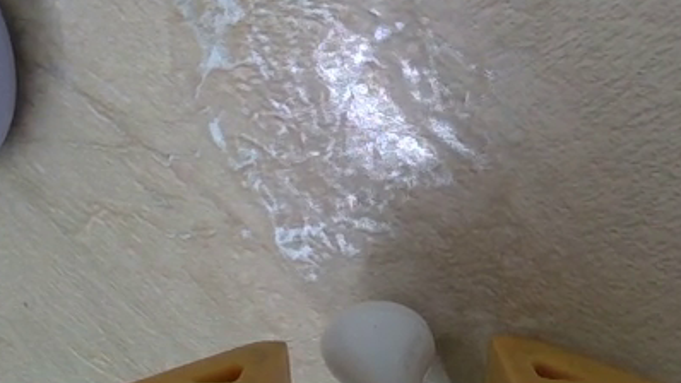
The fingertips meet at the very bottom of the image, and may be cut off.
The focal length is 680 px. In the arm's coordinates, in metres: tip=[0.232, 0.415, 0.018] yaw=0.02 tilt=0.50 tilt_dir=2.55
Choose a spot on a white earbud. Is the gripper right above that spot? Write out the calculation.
White earbud: at (385, 378)
Going straight down, the gripper lands at: (389, 370)
Offset right in the picture ≈ 0.003 m
Offset up in the picture ≈ 0.002 m
Picture right, in the arm's axes = (cos(yaw), sin(yaw)) = (cos(0.02), sin(0.02)) = (1.000, 0.020)
Picture up, in the arm's axes = (-sin(yaw), cos(yaw)) = (-0.020, 1.000)
Move = offset right × picture right + offset up × picture up = 0.003 × (1.000, 0.020) + 0.002 × (-0.020, 1.000) = (0.003, 0.002) m
Goal = tip + move = (0.232, 0.415) + (0.003, 0.002) = (0.235, 0.417) m
Distance to move = √(0.003² + 0.002²) = 0.004 m
Lined up (within 0.02 m)? 0.004 < 0.02, so yes
